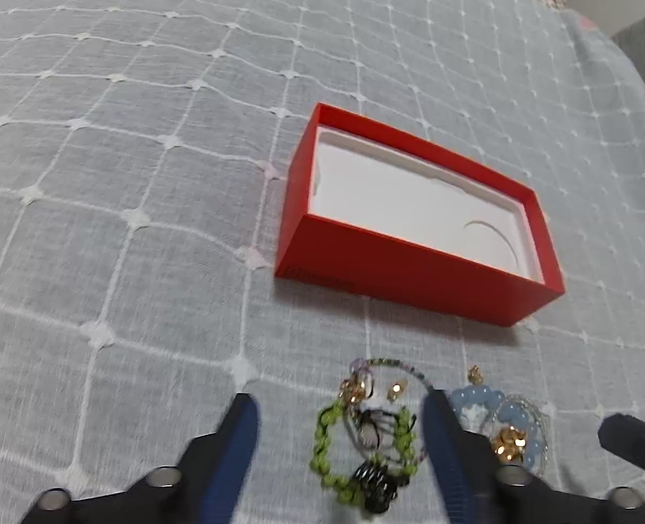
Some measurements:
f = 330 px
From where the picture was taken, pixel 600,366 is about 28 centimetres away.
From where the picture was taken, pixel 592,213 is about 43 centimetres away.
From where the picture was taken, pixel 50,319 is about 16 centimetres away.
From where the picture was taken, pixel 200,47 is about 32 centimetres away.
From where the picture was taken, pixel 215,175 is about 24 centimetres away.
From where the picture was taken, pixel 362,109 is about 35 centimetres away.
